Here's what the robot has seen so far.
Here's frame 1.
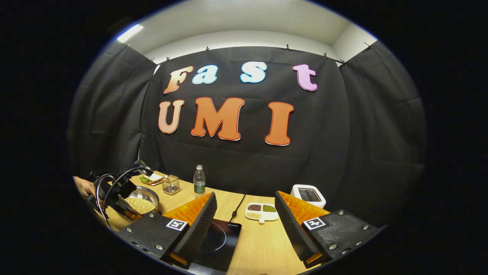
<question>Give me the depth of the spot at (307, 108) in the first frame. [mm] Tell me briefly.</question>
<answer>Approximately 617 mm.</answer>
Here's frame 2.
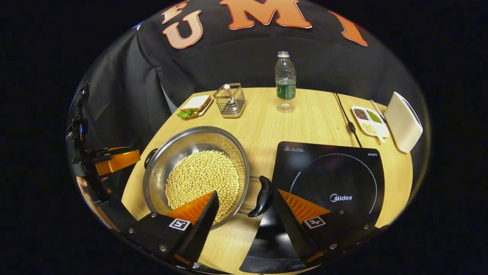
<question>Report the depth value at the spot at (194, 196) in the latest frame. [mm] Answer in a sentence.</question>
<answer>It's roughly 248 mm from the lens.</answer>
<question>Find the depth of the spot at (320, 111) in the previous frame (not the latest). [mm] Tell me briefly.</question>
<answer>Approximately 606 mm.</answer>
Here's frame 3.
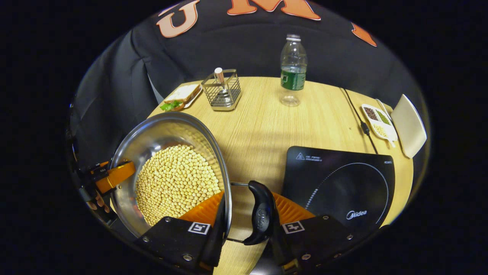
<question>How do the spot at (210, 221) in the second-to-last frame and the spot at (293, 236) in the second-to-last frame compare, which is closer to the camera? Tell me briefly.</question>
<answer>Looks like the spot at (293, 236) in the second-to-last frame.</answer>
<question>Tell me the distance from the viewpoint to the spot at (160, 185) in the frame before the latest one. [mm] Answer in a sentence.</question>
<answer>Its depth is about 273 mm.</answer>
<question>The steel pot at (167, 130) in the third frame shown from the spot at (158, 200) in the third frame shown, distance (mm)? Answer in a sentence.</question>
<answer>They're about 140 mm apart.</answer>
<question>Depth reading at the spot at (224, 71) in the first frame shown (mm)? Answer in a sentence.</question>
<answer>It's roughly 663 mm from the lens.</answer>
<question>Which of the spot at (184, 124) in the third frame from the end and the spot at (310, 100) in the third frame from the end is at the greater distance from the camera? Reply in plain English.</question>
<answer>the spot at (184, 124) in the third frame from the end</answer>
